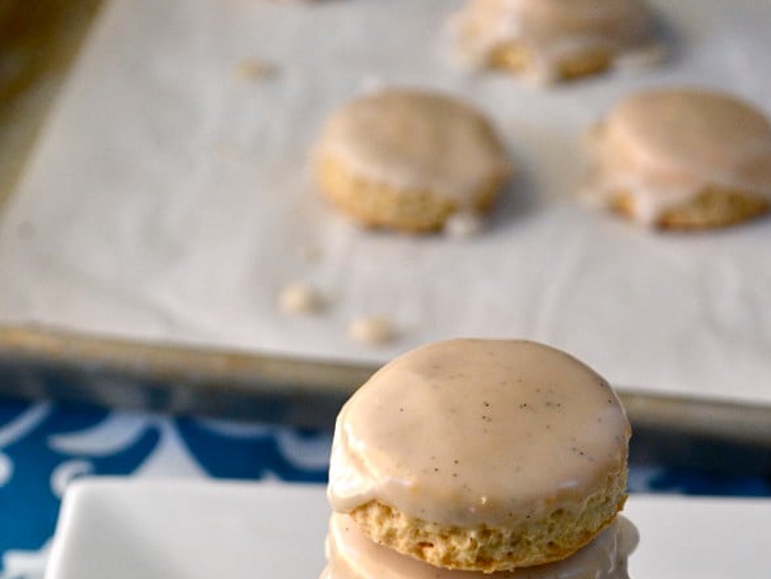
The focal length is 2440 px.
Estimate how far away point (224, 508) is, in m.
0.535
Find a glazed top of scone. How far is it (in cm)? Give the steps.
Location: (480, 436)
Edge pixels: (335, 447), (627, 424)
Apparent size = √((627 - 335)² + (447 - 424)²) = 293 px
Actual size ≈ 5.0 cm
Depth = focal length · actual size / apparent size = 2440 · 5.0 / 293 = 41.6 cm
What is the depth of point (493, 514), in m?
0.404
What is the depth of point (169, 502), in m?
0.533
